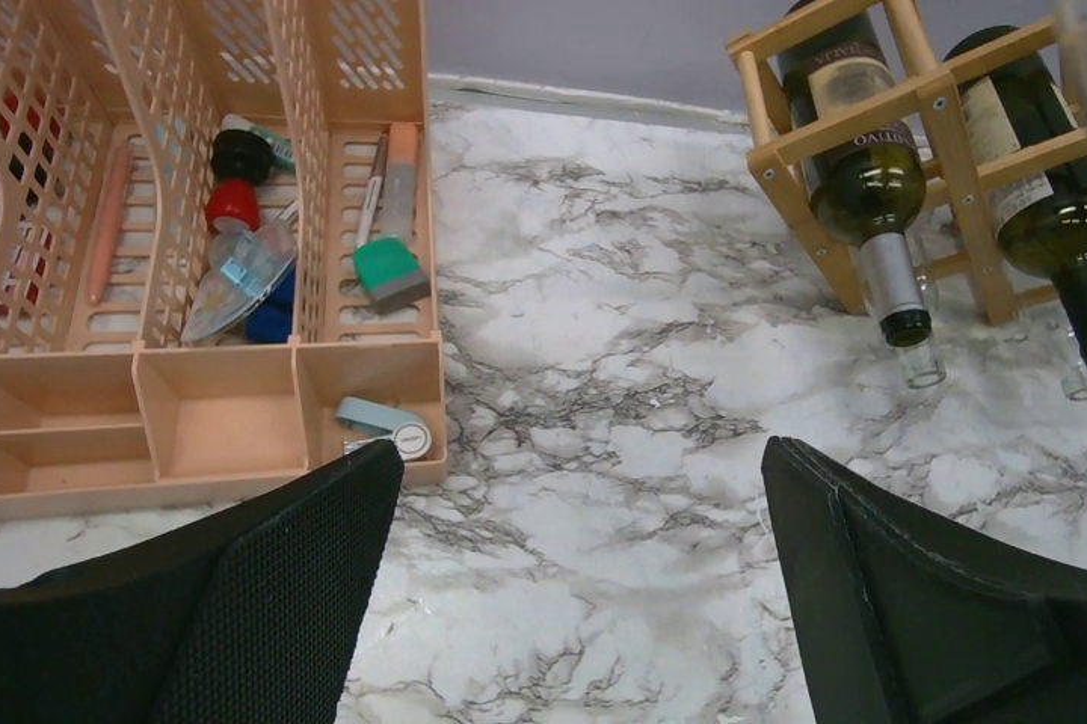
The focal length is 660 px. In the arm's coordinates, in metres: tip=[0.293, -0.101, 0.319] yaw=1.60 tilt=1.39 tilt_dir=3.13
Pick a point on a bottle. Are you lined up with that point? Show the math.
Bottle: pixel (1053, 214)
Spot straight below the gripper: (497, 635)
Error right in the image: about 0.350 m
Error up in the image: about 0.254 m
Image right, in the arm's axes = (cos(yaw), sin(yaw)) = (cos(1.60), sin(1.60)) = (-0.029, 1.000)
Image up, in the arm's axes = (-sin(yaw), cos(yaw)) = (-1.000, -0.029)
Move = error right * image right + error up * image up = 0.350 * (-0.029, 1.000) + 0.254 * (-1.000, -0.029) = (-0.264, 0.343) m
New position = tip + move = (0.293, -0.101) + (-0.264, 0.343) = (0.029, 0.242) m
Distance to move = sqrt((-0.264)^2 + 0.343^2) = 0.433 m
Lined up (within 0.02 m)? 0.433 >= 0.02, so no
